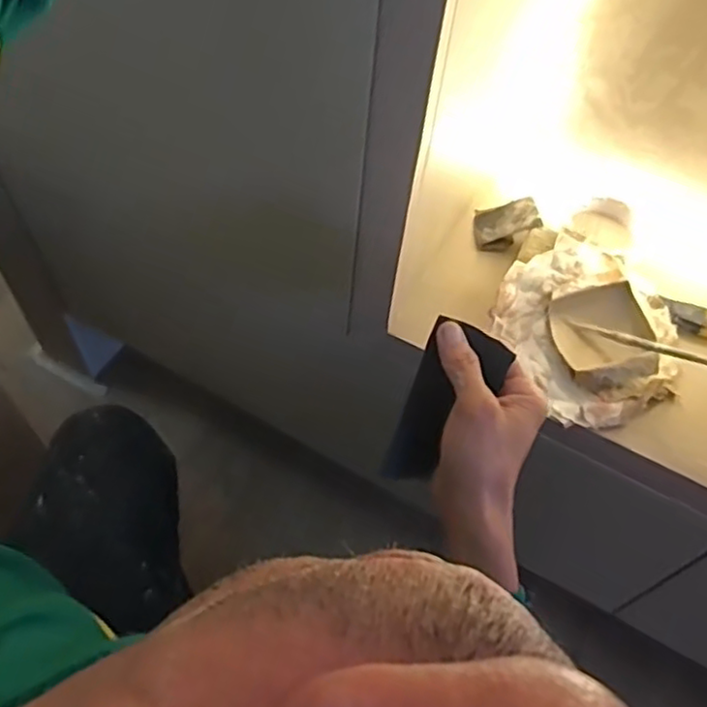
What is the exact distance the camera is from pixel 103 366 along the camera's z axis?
1.18 m

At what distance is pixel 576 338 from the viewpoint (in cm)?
62.5

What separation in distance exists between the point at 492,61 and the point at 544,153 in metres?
0.12

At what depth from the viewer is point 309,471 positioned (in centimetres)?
107.9

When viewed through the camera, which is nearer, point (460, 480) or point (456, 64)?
point (460, 480)

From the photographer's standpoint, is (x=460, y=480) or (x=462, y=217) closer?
(x=460, y=480)

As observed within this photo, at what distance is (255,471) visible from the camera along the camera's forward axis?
106.7cm

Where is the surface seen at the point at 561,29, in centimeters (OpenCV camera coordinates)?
(20.1, -31.3, 64.8)

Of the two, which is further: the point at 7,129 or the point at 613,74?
the point at 7,129

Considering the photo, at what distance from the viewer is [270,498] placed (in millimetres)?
1072

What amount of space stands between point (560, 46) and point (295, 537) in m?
0.78

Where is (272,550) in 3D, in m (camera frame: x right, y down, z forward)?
(-0.129, 0.314, 1.068)

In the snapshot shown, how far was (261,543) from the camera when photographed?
3.501 ft

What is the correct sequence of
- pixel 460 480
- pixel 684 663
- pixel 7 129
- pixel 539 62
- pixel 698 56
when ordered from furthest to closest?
1. pixel 684 663
2. pixel 7 129
3. pixel 539 62
4. pixel 698 56
5. pixel 460 480

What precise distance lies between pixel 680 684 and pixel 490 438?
82.8cm

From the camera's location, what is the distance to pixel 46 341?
114.3 cm

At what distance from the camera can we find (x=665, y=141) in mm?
685

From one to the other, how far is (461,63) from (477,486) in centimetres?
47.1

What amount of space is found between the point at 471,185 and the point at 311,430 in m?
0.43

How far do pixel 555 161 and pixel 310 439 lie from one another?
0.51 meters

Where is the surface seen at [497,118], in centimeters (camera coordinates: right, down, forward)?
(15.7, -25.6, 73.1)

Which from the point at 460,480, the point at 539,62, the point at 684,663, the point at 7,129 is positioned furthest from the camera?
the point at 684,663

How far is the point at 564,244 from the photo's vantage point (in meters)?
0.64
